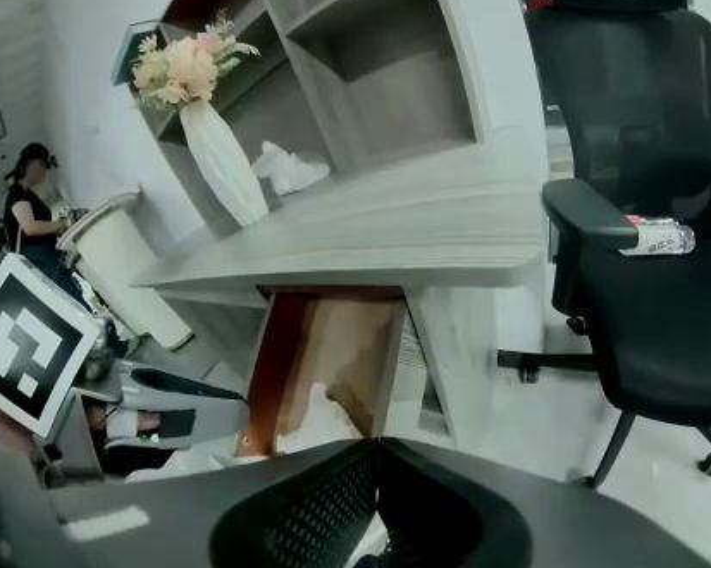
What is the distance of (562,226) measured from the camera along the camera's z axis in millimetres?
263

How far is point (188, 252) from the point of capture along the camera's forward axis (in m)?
0.532

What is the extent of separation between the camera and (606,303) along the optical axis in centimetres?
32.2

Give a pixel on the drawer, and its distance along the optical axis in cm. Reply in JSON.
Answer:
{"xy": [326, 336], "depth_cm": 32.1}

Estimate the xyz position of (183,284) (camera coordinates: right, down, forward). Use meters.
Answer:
(-0.239, -0.003, 0.334)

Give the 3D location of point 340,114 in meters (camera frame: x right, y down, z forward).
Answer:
(-0.034, -0.322, 0.461)

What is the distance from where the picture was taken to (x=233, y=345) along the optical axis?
91.6 cm

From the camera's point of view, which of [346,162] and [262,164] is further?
[262,164]

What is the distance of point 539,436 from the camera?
0.539 meters

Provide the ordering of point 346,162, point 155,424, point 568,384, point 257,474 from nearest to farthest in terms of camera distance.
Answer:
point 257,474, point 155,424, point 346,162, point 568,384

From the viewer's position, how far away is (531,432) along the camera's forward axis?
0.557 meters

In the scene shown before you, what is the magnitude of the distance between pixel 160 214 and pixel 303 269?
5.224 feet

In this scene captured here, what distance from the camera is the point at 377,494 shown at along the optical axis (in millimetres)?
91

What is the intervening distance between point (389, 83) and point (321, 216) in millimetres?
363

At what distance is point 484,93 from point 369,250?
398mm

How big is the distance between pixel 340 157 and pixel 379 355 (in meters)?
0.367

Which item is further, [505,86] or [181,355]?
[181,355]

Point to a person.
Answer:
(33, 190)

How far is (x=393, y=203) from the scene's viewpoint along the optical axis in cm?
21.0
